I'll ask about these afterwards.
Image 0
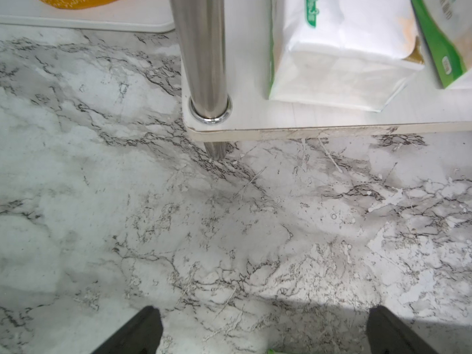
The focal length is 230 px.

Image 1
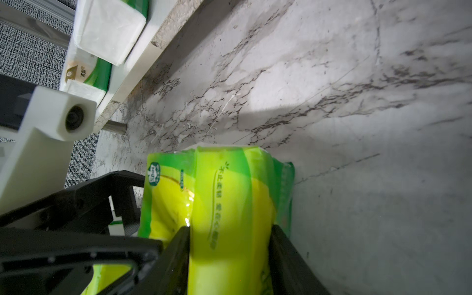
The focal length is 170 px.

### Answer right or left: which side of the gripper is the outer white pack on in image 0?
right

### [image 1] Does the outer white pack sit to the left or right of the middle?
left

